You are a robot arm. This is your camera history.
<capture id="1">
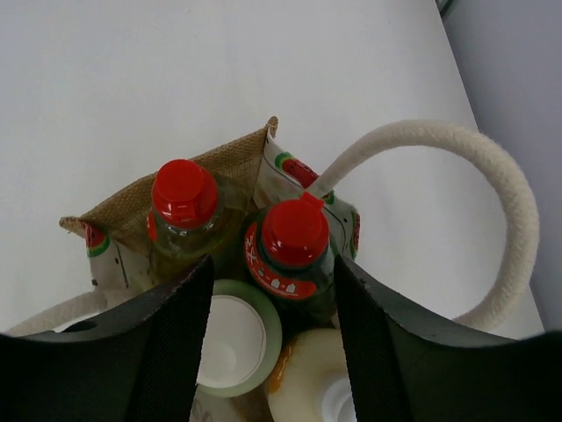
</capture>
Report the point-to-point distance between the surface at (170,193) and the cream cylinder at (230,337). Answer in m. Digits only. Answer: 0.083
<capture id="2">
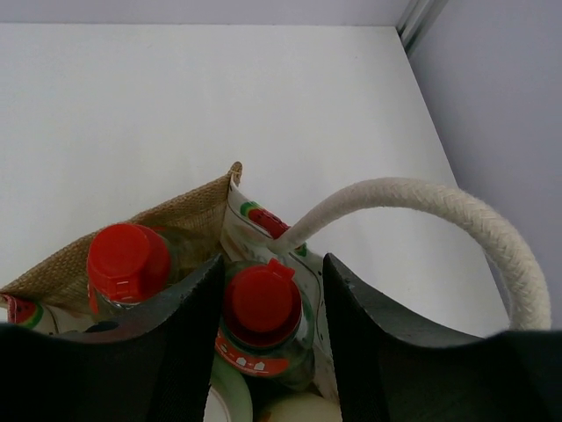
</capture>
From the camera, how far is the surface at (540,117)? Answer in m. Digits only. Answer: 0.335
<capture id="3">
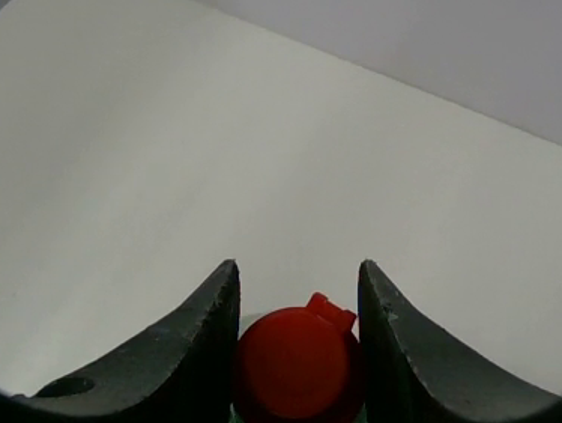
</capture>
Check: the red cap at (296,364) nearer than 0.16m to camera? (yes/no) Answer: Yes.
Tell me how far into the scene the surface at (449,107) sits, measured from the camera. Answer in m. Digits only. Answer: 0.595
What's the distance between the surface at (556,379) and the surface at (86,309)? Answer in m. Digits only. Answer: 0.408
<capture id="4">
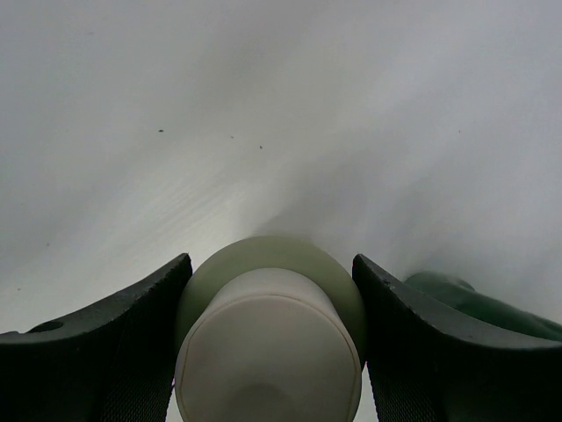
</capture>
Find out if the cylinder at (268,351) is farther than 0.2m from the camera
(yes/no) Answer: No.
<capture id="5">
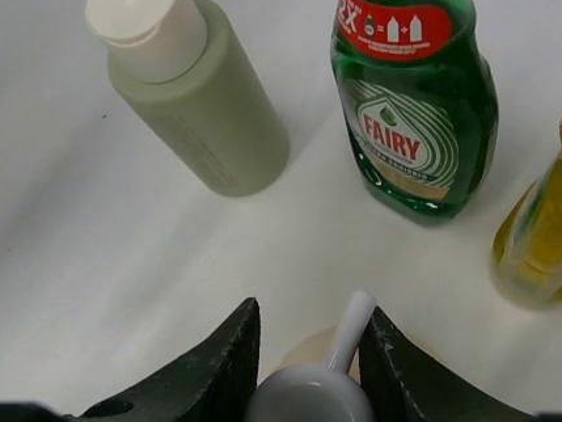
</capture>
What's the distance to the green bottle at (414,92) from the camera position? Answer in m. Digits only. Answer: 0.214
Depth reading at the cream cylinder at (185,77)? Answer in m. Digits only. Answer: 0.260
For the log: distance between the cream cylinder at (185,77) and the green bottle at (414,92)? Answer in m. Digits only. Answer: 0.113
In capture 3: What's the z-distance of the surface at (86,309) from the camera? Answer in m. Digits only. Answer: 0.544
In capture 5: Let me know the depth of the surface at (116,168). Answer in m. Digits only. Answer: 0.407
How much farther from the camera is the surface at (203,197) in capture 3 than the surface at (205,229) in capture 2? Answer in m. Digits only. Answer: 0.357
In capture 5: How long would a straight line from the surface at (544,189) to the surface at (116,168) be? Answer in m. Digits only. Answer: 0.313
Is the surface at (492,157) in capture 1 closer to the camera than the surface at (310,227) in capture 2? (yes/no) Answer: Yes.
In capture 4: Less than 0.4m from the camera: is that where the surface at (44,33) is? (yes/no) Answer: Yes.
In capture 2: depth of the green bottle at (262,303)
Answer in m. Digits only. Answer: 0.119
